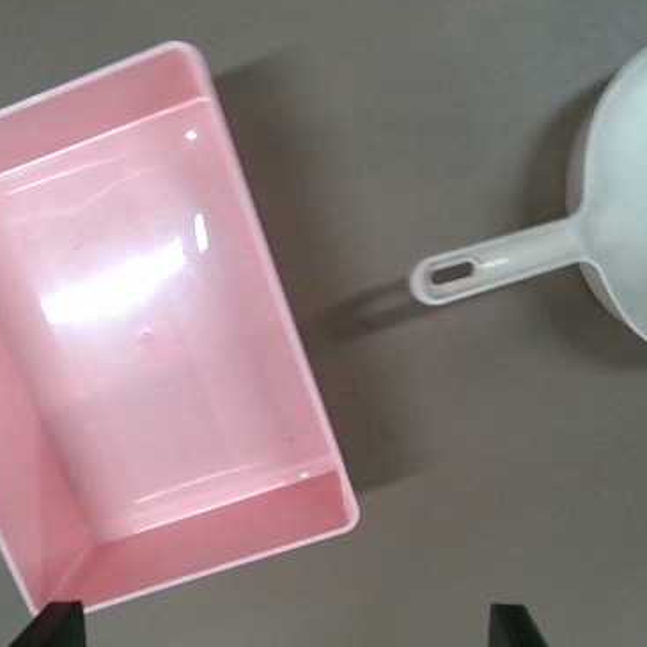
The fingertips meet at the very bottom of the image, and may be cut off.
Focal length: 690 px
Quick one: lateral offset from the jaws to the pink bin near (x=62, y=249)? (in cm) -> 19.4 cm to the left
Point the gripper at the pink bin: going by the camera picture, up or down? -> Up
